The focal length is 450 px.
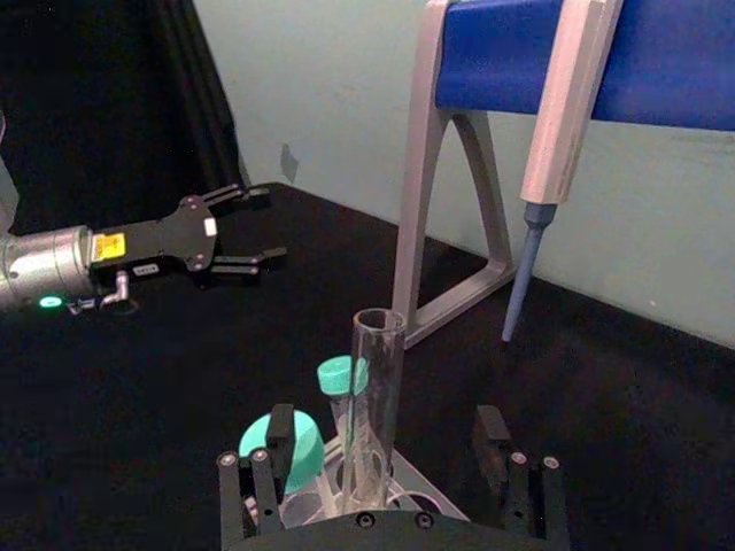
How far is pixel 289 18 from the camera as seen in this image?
0.640 meters

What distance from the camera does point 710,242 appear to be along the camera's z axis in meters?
0.346

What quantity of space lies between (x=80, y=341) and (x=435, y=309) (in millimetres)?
382

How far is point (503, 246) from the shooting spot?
1.511 ft

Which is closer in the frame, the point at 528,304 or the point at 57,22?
the point at 528,304

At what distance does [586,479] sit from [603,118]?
0.220 m

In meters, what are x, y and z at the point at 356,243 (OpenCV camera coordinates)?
(-0.011, -0.043, 0.607)

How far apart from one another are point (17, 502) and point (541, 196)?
0.407 meters

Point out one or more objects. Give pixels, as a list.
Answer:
- test tube [373,402]

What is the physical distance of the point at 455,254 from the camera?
0.552 metres

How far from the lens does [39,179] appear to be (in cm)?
79.5

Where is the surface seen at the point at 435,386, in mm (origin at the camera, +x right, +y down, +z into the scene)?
(58, 91, 370)

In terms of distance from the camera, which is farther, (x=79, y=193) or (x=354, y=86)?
(x=79, y=193)

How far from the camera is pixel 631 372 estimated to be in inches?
13.92

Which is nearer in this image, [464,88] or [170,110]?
[464,88]

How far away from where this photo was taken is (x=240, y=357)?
1.410ft

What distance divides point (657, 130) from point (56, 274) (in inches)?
18.33

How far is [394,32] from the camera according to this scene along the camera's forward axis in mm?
504
